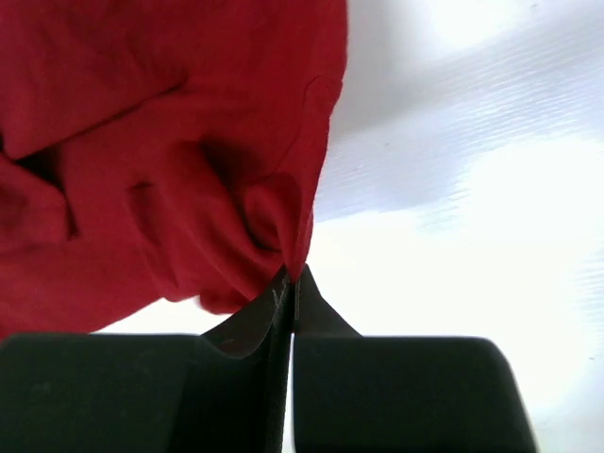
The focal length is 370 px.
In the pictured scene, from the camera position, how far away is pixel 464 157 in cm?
20.1

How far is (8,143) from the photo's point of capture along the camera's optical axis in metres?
0.212

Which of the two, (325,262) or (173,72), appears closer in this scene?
(173,72)

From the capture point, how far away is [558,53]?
173 mm

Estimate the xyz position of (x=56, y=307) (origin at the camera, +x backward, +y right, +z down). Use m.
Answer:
(-0.294, -0.204, 0.067)

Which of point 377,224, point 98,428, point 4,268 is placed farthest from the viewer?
point 4,268

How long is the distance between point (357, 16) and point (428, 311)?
183mm

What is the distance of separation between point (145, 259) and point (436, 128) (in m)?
0.209

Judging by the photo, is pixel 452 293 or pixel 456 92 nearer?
pixel 456 92

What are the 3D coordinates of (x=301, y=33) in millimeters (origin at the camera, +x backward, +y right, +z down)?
(-187, -5, -97)

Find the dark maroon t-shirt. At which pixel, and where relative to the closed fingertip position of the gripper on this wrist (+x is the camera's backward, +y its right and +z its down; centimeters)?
(160,142), offset (-7.4, -8.5, -6.9)

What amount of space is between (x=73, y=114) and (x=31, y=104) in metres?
0.019

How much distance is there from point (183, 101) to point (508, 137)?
0.586 feet

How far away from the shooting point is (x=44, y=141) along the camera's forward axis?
0.705 feet

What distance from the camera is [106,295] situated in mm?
285

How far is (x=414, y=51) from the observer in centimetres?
18.3

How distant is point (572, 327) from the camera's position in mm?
233

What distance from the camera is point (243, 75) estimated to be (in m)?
0.201
